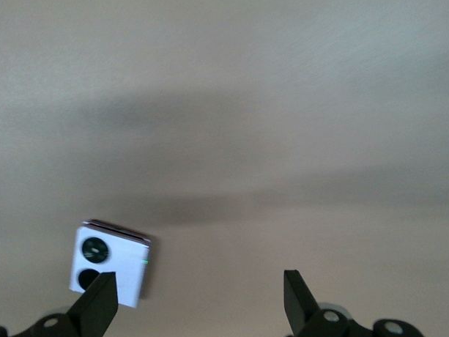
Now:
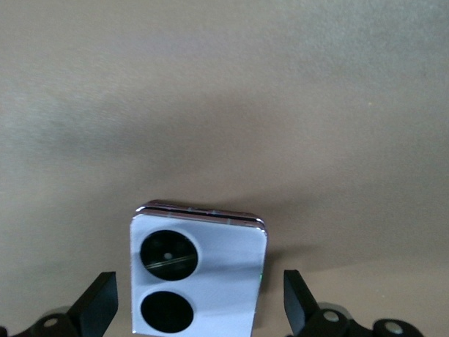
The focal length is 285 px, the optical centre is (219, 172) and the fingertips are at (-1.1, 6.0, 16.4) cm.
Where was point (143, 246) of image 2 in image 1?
[83, 243]
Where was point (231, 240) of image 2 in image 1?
[129, 248]
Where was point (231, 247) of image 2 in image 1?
[128, 251]
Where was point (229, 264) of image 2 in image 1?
[126, 260]
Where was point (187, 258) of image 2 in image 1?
[104, 253]
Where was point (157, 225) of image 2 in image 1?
[92, 234]
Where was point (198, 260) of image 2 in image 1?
[111, 255]
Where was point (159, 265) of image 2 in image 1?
[90, 255]
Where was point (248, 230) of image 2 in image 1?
[138, 244]
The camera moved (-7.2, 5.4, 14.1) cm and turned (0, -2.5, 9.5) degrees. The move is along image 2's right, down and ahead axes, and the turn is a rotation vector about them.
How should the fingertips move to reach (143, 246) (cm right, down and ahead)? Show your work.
Same point in image 1: (83, 243)
Lens distortion: small
Corrected for the turn = (83, 243) rotated by (0, 2.5, -9.5) degrees = (111, 262)
Shift in x = 111 - 143 = -32 px
Pixels from centre = 111 - 219 = -108 px
Depth = (focal length * move right - pixels from centre * move ahead) / shift = (285 * (-7.2) - (-108) * 14.1) / (-32) = (-2052 - (-1522.8)) / (-32) = -529.2 / (-32) = 16.5 cm
Right of the camera = (x - centre x) * depth / focal length = (143 - 219) * 16.5 / 285 = -4.4 cm
Down from the camera = (y - centre y) * depth / focal length = (246 - 172) * 16.5 / 285 = 4.3 cm
Offset = (right, down, depth) - fingertips = (-4.4, 4.3, 16.5) - (-1.1, 6.0, 16.4) = (-3.3, -1.7, 0.1) cm
Between the fingers? maybe
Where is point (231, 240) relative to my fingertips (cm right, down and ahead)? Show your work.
Same point in image 1: (129, 248)
Lens distortion: small
Corrected for the turn = (129, 248) rotated by (0, 2.5, -9.5) degrees = (156, 260)
Shift in x = 156 - 231 = -75 px
Pixels from centre = 156 - 219 = -63 px
Depth = (focal length * move right - pixels from centre * move ahead) / shift = (285 * (-7.2) - (-63) * 14.1) / (-75) = (-2052 - (-888.3)) / (-75) = -1163.7 / (-75) = 15.5 cm
Right of the camera = (x - centre x) * depth / focal length = (231 - 219) * 15.5 / 285 = 0.7 cm
Down from the camera = (y - centre y) * depth / focal length = (240 - 172) * 15.5 / 285 = 3.7 cm
Offset = (right, down, depth) - fingertips = (0.7, 3.7, 15.5) - (-1.1, 6.0, 16.4) = (1.8, -2.3, -0.9) cm
Between the fingers? no
